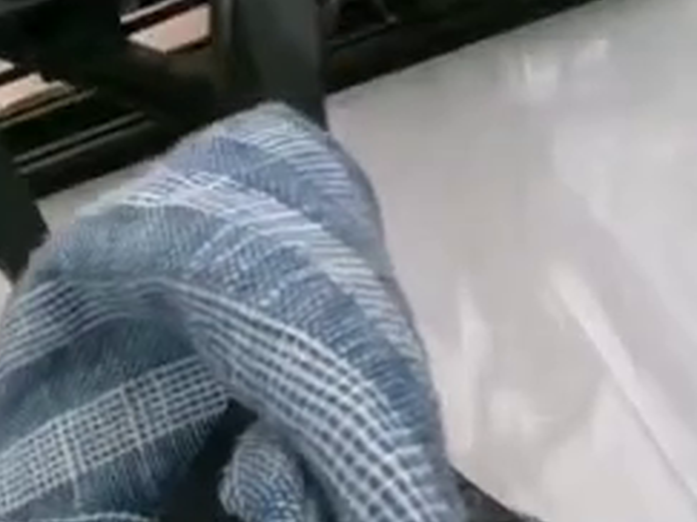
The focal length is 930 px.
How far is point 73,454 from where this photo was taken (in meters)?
0.102

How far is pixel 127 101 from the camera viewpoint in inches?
18.18

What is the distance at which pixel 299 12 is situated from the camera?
0.172 metres

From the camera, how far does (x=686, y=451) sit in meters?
0.304

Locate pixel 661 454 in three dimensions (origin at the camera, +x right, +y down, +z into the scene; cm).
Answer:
(9.6, 6.1, 30.5)

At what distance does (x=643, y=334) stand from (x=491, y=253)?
7.0 cm

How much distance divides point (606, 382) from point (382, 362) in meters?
0.260

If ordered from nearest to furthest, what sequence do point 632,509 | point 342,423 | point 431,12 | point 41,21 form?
1. point 342,423
2. point 41,21
3. point 632,509
4. point 431,12

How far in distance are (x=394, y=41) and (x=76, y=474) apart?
417mm

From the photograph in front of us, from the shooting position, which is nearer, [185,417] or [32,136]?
[185,417]

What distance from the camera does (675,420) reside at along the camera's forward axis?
313mm

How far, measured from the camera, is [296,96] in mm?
168

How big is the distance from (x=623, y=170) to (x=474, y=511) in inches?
13.56

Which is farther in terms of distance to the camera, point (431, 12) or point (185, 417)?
point (431, 12)

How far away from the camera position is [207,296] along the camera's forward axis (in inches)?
3.62

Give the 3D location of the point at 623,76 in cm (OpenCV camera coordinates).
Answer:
(12.4, -8.5, 45.2)

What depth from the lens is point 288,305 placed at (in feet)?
0.290
